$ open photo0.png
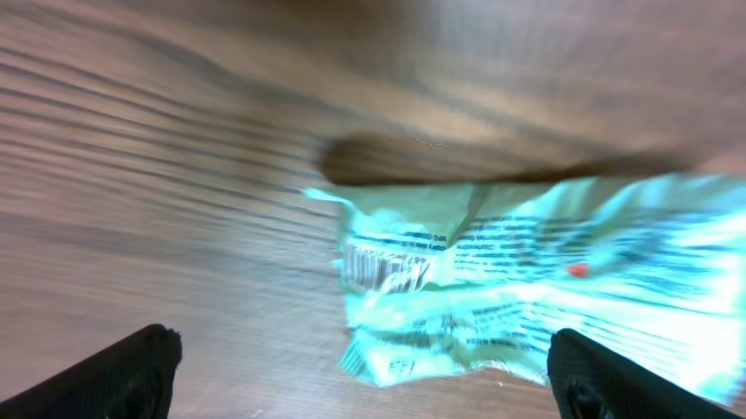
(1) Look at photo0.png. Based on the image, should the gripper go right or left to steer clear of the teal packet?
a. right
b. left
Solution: b
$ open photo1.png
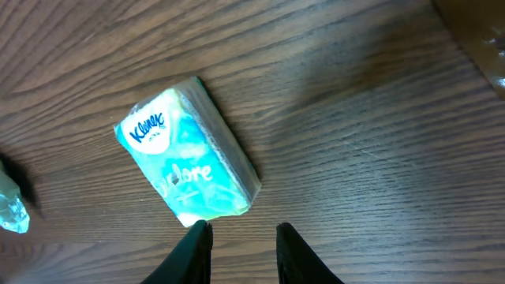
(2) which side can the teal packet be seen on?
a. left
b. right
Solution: a
